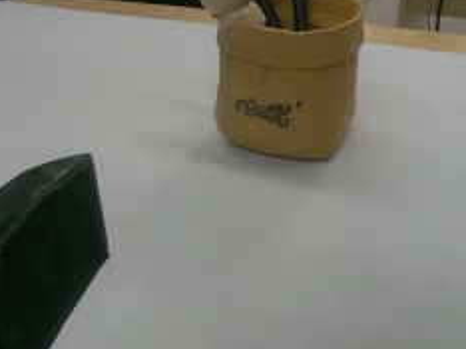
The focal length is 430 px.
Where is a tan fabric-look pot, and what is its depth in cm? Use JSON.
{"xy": [287, 68], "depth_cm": 21.4}
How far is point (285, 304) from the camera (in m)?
0.176
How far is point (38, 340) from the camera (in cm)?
6.6
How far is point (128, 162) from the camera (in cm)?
25.8
